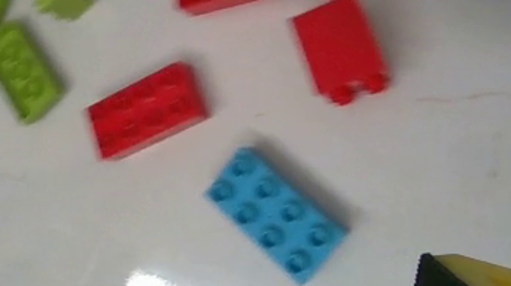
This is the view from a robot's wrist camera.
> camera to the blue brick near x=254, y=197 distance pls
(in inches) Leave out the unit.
10.9
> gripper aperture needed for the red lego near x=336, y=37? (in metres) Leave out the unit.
0.030
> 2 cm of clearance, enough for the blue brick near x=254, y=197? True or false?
false
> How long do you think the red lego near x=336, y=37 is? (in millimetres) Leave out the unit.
42
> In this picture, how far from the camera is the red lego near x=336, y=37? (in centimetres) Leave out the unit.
25.7
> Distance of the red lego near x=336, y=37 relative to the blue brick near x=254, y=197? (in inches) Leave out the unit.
3.3
